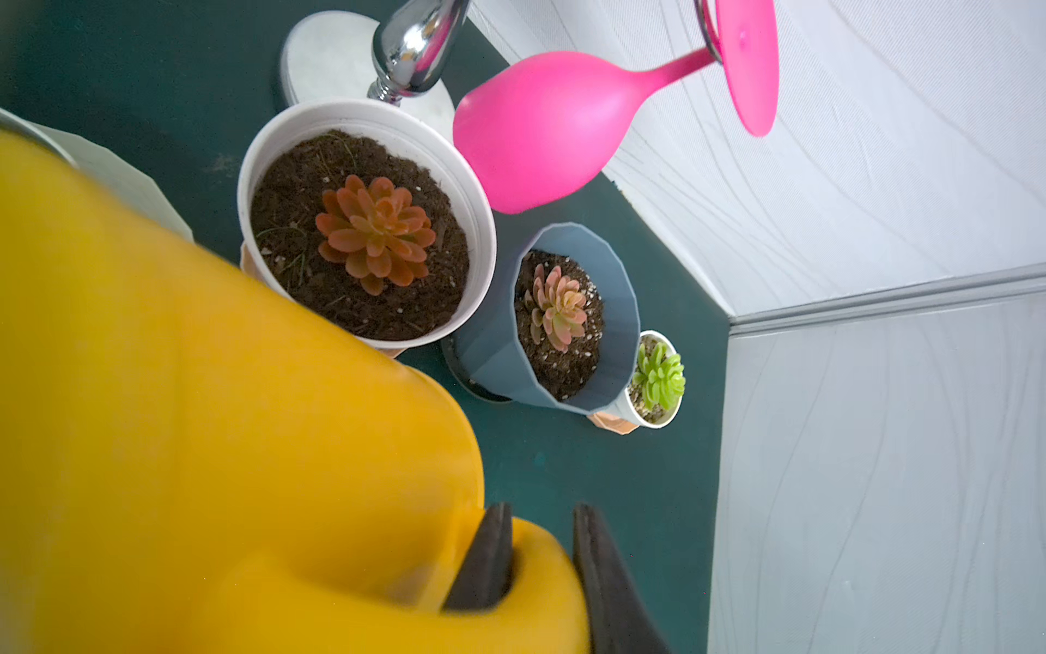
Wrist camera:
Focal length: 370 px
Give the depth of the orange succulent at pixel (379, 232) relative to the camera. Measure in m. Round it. The depth is 0.20 m.
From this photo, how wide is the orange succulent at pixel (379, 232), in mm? It measures about 58 mm.
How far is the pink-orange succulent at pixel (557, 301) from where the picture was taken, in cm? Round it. Looks like 29 cm.
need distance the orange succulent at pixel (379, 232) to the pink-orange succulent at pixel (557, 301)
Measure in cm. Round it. About 14 cm, straight-line.
